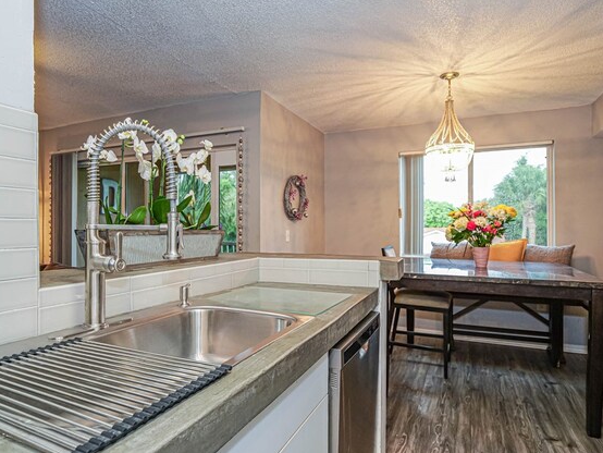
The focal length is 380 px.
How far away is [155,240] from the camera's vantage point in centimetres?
144

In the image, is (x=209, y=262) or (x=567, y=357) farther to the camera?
(x=567, y=357)

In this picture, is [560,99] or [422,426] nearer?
[422,426]

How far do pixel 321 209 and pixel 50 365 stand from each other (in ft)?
13.4

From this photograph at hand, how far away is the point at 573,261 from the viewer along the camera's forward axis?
149 inches

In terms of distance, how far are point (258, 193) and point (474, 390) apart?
7.49ft

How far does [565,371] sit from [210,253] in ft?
10.4

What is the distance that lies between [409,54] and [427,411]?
7.87 ft

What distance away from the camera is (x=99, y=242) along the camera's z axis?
1.00 meters

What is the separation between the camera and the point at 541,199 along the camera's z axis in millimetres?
4027

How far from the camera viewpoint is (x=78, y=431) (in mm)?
503

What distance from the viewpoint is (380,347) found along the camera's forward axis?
178 centimetres

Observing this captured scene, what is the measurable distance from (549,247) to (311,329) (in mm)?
3549

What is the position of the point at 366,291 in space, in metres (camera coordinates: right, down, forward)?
(0.28, 0.28, 1.62)

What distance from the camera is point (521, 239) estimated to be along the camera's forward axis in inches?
157

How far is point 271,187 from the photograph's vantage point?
11.3 feet

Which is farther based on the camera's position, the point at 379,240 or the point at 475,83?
the point at 379,240

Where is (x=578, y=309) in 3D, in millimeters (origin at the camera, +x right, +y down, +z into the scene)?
(2688, 811, 3712)

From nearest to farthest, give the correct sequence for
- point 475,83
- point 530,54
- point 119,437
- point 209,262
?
1. point 119,437
2. point 209,262
3. point 530,54
4. point 475,83

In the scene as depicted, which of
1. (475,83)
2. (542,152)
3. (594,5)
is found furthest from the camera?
(542,152)

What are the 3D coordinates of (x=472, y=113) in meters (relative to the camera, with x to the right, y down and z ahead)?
(1.80, -1.19, 4.03)

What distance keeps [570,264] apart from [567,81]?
1703 millimetres

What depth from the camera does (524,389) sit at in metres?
2.80
